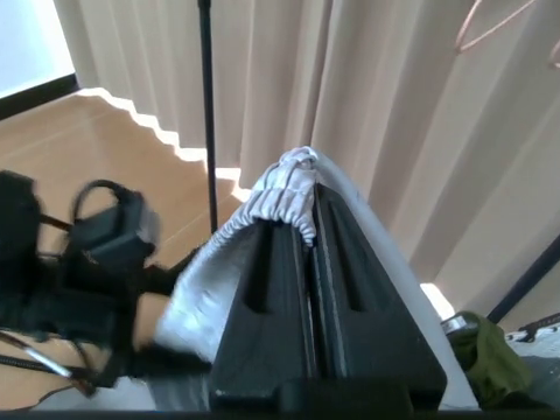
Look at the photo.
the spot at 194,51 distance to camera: 42.9 in
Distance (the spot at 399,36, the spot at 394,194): 15.5 in
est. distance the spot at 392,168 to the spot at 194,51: 25.4 in
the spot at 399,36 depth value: 29.9 in
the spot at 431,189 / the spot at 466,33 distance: 14.5 in
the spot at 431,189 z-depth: 36.9 in
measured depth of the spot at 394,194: 39.4 in
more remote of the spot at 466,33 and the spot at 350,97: The spot at 350,97
